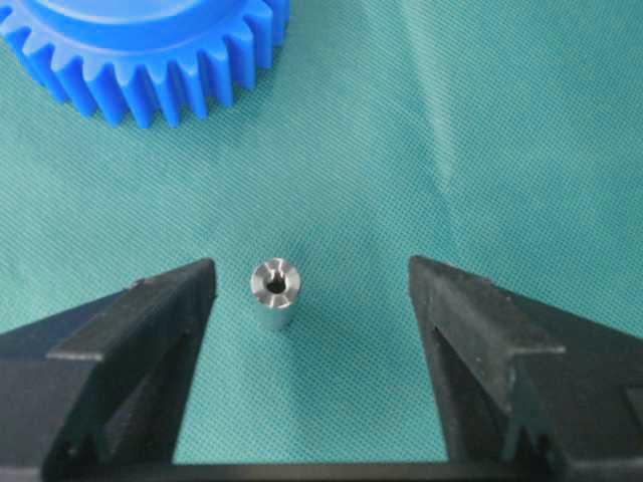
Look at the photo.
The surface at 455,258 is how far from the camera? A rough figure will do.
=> ~19 cm.
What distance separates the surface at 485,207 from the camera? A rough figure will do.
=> ~20 cm.
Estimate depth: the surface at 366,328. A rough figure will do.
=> ~18 cm.
